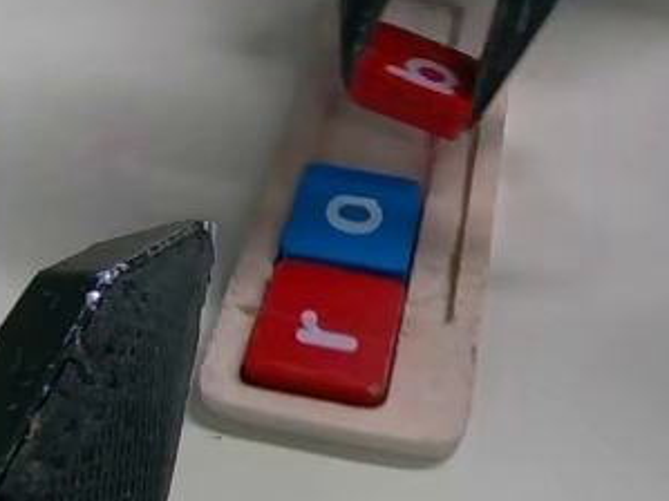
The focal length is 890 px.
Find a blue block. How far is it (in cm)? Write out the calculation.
Location: (354, 218)
Edge pixels: (294, 208), (417, 231)
Size in pixels = sqrt((417 - 294)^2 + (231 - 208)^2) = 125 px
Real size ≈ 3.3 cm
Depth = focal length * real size / size in pixels = 890 * 3.3 / 125 = 23.5 cm
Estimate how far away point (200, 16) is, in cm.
29.5
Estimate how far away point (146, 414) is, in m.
0.081
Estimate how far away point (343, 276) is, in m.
0.222
